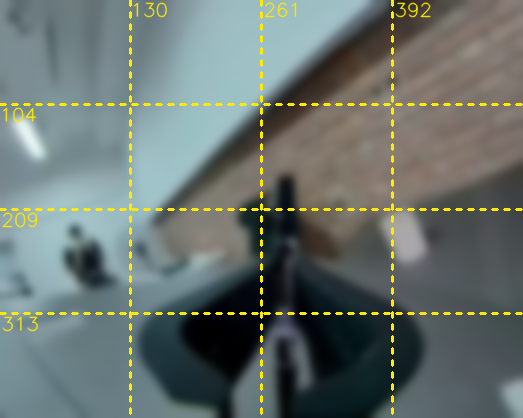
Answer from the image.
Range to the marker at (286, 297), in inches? 4.4 in.
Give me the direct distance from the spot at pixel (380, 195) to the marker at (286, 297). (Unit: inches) 33.0 in.
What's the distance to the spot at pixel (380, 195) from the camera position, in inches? 31.7 in.
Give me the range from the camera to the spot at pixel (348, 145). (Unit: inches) 32.2 in.
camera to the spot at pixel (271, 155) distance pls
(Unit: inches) 46.1 in.
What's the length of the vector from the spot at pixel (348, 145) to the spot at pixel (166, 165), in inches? 74.0 in.
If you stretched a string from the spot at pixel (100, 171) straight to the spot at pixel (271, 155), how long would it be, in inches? 158.2 in.
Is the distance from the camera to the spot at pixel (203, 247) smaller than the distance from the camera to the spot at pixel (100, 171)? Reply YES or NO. YES.
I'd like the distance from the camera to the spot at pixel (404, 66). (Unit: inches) 20.9 in.
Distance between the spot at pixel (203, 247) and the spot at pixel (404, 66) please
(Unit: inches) 68.8 in.
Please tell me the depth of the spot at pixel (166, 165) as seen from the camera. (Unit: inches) 83.9 in.
